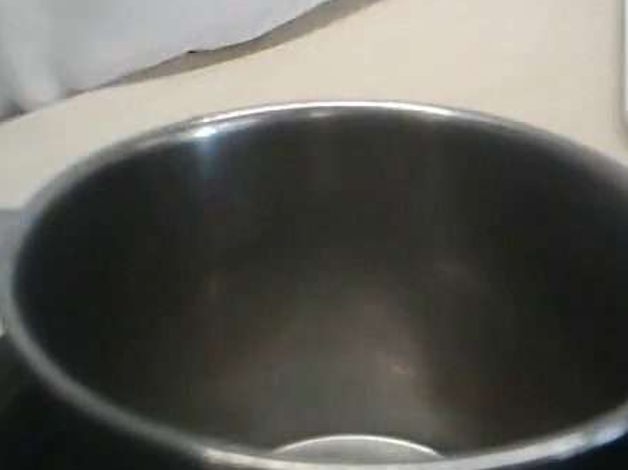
- In three-dimensional space, how far apart are the point at (291, 90) and the point at (235, 191) (centimeters)? Answer in a sentence.
- The point at (291, 90) and the point at (235, 191) sit about 31.4 cm from each other.
- How far off is the point at (304, 215) from whoever took this picture (centimeters)? Answer in a sentence.
- Seen from the camera, the point at (304, 215) lies at a depth of 14.2 cm.
- What distance is the point at (581, 96) from the camera at (centimeters)? Answer in a sentence.
- From where the picture was taken, the point at (581, 96) is about 39.9 cm away.
- Which one is less deep in the scene, the point at (98, 39) or the point at (235, 191)? Answer in a sentence.
- Of the point at (98, 39) and the point at (235, 191), the shallower in depth is the point at (235, 191).
